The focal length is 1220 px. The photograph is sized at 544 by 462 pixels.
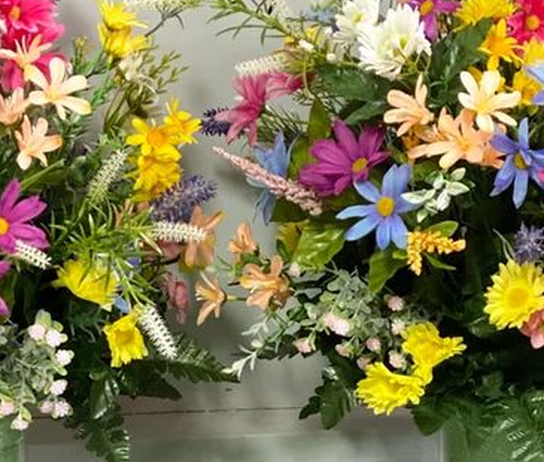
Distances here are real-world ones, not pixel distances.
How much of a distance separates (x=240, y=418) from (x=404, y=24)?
23.0 inches

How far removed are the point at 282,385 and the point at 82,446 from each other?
0.80 ft

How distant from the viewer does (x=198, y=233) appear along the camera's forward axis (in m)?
1.13

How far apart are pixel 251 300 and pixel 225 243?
0.84 feet

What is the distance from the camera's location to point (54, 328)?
1.08 meters

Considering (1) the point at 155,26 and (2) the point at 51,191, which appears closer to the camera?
(2) the point at 51,191

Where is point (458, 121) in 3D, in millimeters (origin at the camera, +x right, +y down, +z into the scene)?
(154, -91, 1020)

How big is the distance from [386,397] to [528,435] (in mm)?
128

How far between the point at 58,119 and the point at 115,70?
10 cm

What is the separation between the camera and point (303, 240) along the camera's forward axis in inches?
43.2

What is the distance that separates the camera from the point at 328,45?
3.83 feet

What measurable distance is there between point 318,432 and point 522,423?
0.40 metres

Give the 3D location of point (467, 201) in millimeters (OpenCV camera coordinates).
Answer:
(171, -26, 1081)

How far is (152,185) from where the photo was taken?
3.69 feet

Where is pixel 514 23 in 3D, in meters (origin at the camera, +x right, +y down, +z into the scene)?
(0.21, -0.18, 1.08)

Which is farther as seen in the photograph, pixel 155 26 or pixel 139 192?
pixel 155 26

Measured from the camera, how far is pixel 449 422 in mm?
1218

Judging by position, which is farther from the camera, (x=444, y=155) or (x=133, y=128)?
(x=133, y=128)

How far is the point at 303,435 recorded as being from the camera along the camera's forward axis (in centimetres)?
145

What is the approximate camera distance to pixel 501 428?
43.0 inches

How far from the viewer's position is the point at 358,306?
3.62 ft
